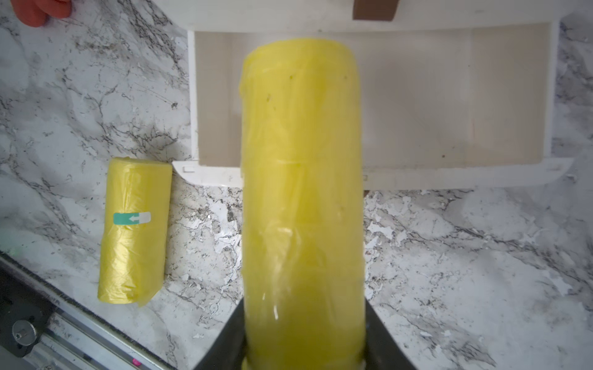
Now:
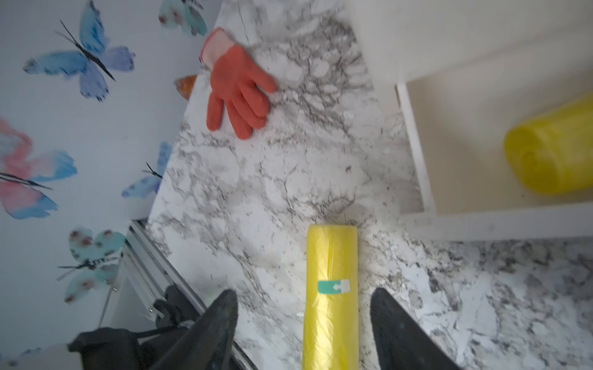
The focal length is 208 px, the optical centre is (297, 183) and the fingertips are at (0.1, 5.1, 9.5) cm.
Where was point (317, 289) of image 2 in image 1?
[112, 221]
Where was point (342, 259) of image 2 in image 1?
[143, 194]
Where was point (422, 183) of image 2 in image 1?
[193, 136]
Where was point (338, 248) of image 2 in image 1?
[138, 184]
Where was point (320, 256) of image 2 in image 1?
[117, 190]
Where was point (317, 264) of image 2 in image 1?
[115, 197]
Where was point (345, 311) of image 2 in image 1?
[142, 238]
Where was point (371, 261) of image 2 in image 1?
[185, 197]
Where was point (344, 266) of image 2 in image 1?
[145, 200]
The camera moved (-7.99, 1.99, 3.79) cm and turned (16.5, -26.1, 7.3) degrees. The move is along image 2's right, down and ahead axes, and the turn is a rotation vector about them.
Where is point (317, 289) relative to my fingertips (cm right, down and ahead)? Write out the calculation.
In image 1: (112, 221)
Lens distortion: small
Corrected for the turn = (112, 221) rotated by (-16.5, 26.1, -7.3) degrees = (238, 287)
Parallax in x = 238 - 317 = -79 px
Pixels from centre = 238 - 297 = -59 px
Depth = (focal length · move right - pixels from centre · move ahead) / parallax = (208 · (-7.99) - (-59) · 3.79) / (-79) = (-1661.92 - (-223.61)) / (-79) = -1438.31 / (-79) = 18.2 cm
Right of the camera ≈ 1.7 cm
Down from the camera ≈ 8.7 cm
From the fingertips = (right, down, depth) - fingertips = (1.7, 8.7, 18.2) - (0.1, 5.1, 9.5) = (1.6, 3.6, 8.7) cm
Would the fingertips close on that exact spot? no
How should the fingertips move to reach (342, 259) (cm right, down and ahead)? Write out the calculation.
In image 1: (143, 194)
Lens distortion: small
Corrected for the turn = (143, 194) rotated by (-16.5, 26.1, -7.3) degrees = (260, 261)
Parallax in x = 260 - 342 = -82 px
Pixels from centre = 260 - 297 = -37 px
Depth = (focal length · move right - pixels from centre · move ahead) / parallax = (208 · (-7.99) - (-37) · 3.79) / (-82) = (-1661.92 - (-140.23)) / (-82) = -1521.69 / (-82) = 18.6 cm
Right of the camera ≈ 4.0 cm
Down from the camera ≈ 6.3 cm
From the fingertips = (right, down, depth) - fingertips = (4.0, 6.3, 18.6) - (0.1, 5.1, 9.5) = (3.9, 1.2, 9.1) cm
Would the fingertips close on that exact spot? no
